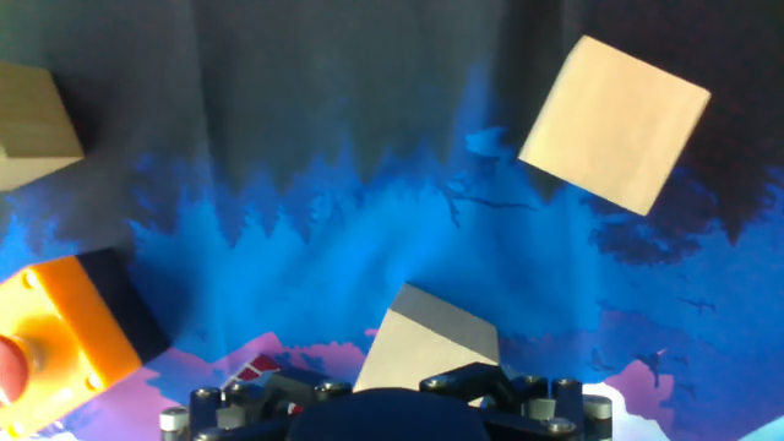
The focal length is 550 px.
<question>Taking the top-left corner as the origin, which would have the minimum y pixel coordinate, the orange button block at pixel (58, 322) or the wooden block at pixel (621, 110)?</question>
<answer>the wooden block</answer>
<question>If you scatter-plot the objects' pixel coordinates on matplotlib's default y-up axes without inverting them, which of the orange button block at pixel (58, 322) or the wooden block at pixel (621, 110) is plotted higher?</question>
<answer>the orange button block</answer>
<question>Reading this image like a line of Arabic text, which would you reach first, the wooden block at pixel (621, 110) or the red button at pixel (15, 371)?</question>
<answer>the wooden block</answer>
<question>In a left-right flipped copy of this picture, which side would the red button at pixel (15, 371) be on relative to the wooden block at pixel (621, 110), left or right?</question>
<answer>right</answer>
<question>Nudging the orange button block at pixel (58, 322) so it sits nearer the image's vertical centre line means moving it which way, left or right?</question>
<answer>right</answer>
